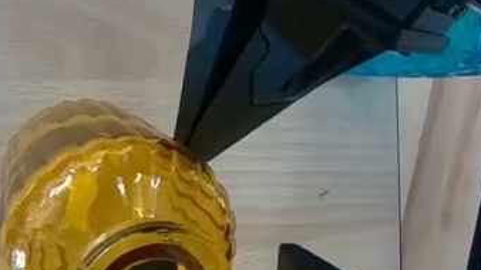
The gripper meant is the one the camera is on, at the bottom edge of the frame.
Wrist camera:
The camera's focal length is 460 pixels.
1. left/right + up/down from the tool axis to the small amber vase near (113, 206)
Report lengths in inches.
1.1 inches left and 0.6 inches up.
